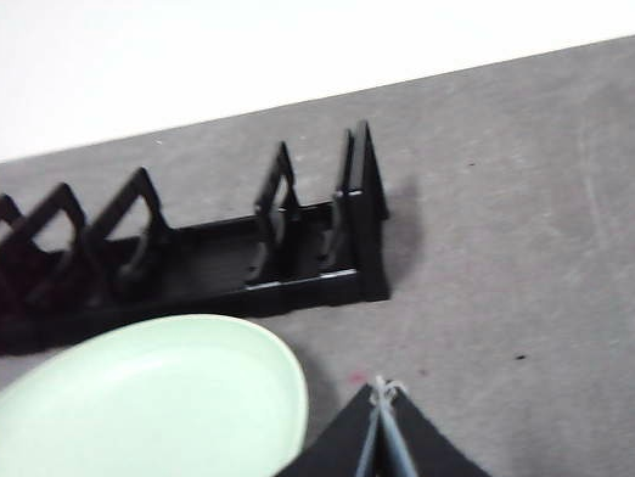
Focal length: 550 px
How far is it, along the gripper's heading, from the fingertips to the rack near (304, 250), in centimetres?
27.6 centimetres
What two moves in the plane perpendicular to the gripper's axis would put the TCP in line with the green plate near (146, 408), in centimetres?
left: 13.7 centimetres, then down: 10.6 centimetres
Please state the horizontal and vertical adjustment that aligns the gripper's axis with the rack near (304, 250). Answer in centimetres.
left: 6.0 centimetres, then down: 4.7 centimetres
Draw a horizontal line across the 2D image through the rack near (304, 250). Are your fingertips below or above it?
below
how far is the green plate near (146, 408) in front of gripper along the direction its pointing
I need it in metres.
0.156 metres
